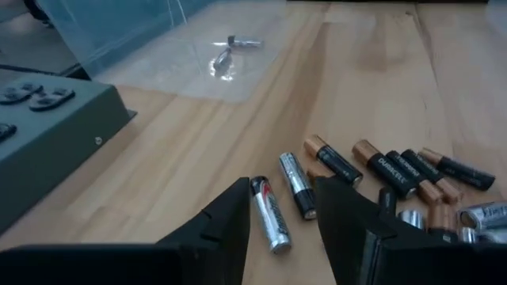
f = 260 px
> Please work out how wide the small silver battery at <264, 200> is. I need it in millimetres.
12 mm.
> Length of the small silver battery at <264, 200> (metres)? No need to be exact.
0.05 m.
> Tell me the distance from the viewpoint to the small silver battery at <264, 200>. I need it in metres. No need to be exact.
0.16 m.
